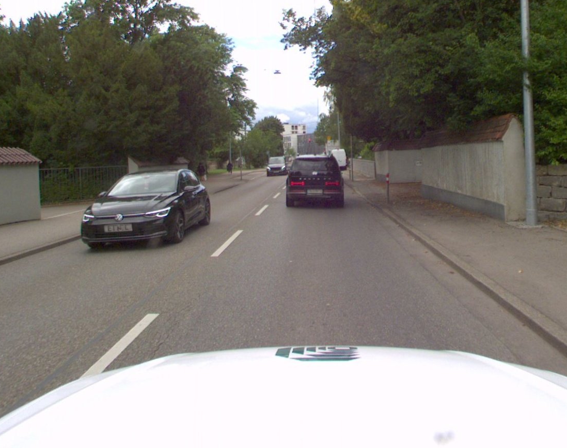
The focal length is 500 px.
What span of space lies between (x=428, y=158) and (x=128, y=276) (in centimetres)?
1250

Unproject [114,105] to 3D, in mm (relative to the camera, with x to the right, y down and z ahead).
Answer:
(-7600, -5365, 22677)

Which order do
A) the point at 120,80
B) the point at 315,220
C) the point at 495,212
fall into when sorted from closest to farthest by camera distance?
the point at 495,212
the point at 315,220
the point at 120,80

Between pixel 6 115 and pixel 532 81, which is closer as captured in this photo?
pixel 532 81

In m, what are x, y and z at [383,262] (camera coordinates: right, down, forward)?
(1.52, 0.55, 7.59)

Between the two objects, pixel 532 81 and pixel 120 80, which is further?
pixel 120 80

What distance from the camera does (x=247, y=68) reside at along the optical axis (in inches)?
2338

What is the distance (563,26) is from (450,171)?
5.60 metres

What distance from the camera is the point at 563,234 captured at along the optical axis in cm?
828

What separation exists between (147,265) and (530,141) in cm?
723

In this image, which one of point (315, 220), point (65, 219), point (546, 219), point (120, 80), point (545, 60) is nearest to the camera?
point (545, 60)

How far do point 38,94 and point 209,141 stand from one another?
2648 centimetres

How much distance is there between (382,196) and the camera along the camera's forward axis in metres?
19.2

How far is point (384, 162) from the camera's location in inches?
1097

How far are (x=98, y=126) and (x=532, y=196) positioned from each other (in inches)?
734

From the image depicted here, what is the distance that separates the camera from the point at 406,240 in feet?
30.6

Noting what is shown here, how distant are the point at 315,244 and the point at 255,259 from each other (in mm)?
1608

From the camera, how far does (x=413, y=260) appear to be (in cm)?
751

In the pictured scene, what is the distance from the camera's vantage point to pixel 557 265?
20.5ft

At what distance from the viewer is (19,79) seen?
22874 millimetres

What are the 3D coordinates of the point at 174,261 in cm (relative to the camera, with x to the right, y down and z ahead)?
(-165, 54, 796)

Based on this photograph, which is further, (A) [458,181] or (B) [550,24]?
(A) [458,181]

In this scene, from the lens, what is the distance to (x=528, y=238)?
807 centimetres
